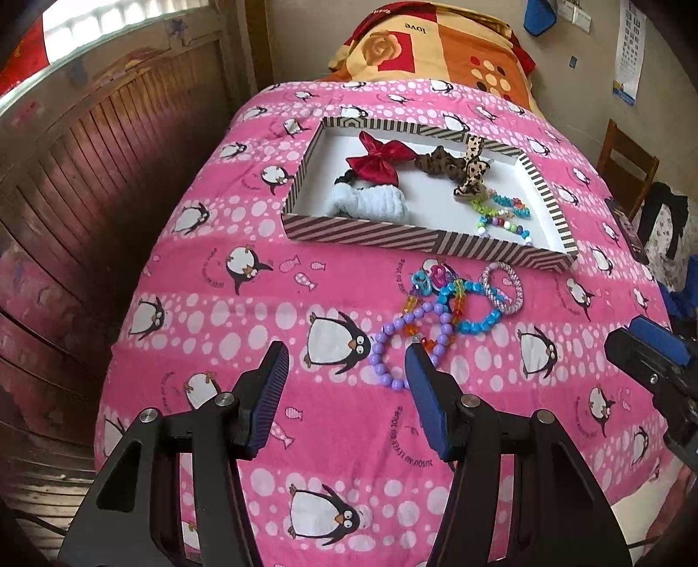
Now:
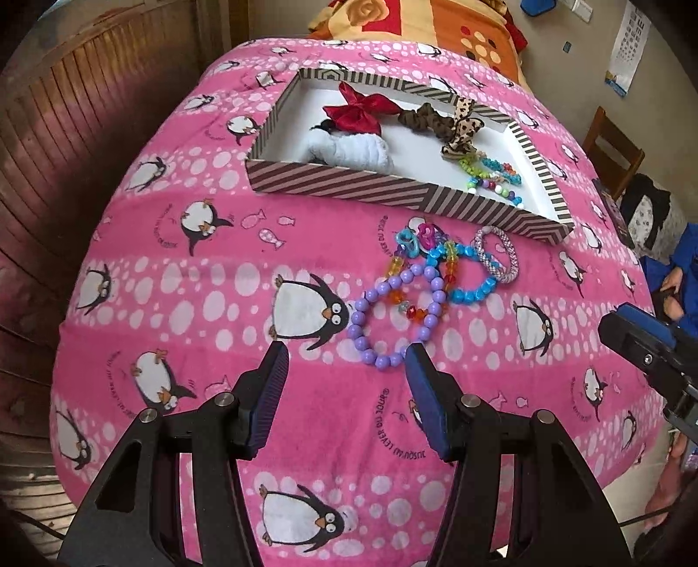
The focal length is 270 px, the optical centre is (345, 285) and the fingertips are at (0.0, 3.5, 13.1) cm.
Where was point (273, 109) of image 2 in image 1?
[302, 163]
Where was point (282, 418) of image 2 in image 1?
[311, 427]
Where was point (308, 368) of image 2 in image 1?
[335, 388]
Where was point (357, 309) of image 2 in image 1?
[377, 341]
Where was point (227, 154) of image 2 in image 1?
[263, 203]
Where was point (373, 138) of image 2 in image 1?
[390, 190]
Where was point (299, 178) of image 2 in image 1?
[328, 229]
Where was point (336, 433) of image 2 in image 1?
[357, 442]
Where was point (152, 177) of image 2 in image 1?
[197, 222]
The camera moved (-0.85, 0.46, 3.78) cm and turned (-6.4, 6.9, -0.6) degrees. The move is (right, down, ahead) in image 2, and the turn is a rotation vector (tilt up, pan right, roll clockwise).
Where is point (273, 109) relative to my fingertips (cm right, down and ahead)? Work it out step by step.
In image 1: (302, 163)
Lens distortion: too large to triangulate
Estimated depth: about 22.0 cm
Right of the camera: about -7.2 cm
Down from the camera: about -17.5 cm
From the fingertips = (right, down, depth) - fingertips = (-7.2, -17.5, 22.0) - (0.0, 3.5, 13.1) = (-7.2, -21.0, 8.9) cm
Between the fingers? no
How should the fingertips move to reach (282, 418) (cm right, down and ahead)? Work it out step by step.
In image 1: (311, 427)
Lens distortion: too large to triangulate
Estimated depth: about 14.5 cm
Right of the camera: about -3.8 cm
Down from the camera: about 8.0 cm
From the fingertips = (right, down, depth) - fingertips = (-3.8, 8.0, 14.5) - (0.0, 3.5, 13.1) = (-3.8, 4.5, 1.4) cm
Between the fingers? no
